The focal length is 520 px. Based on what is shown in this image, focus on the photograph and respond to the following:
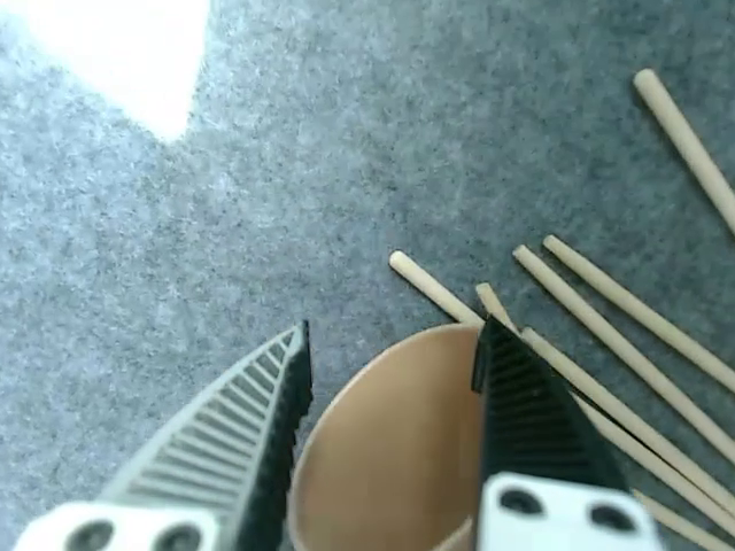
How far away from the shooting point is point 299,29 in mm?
142

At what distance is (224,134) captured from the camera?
14.7 cm

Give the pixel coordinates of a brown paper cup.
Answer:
[392, 459]

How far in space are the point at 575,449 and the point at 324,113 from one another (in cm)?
10.7

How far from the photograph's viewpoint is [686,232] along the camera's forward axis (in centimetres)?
16.0

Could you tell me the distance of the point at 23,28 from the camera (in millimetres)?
140

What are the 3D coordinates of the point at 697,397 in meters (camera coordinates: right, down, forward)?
(0.110, 0.040, 0.173)

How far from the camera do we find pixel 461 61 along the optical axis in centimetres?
14.6

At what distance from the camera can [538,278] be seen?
158 mm

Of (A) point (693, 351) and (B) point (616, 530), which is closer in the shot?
(B) point (616, 530)

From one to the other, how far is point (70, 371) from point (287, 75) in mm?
113

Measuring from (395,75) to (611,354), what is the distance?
110 mm

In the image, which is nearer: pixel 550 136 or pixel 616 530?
pixel 616 530

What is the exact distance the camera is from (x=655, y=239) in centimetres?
16.0

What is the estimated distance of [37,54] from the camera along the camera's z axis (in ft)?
0.47

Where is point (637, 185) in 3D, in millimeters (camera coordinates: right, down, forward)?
(81, -27, 156)
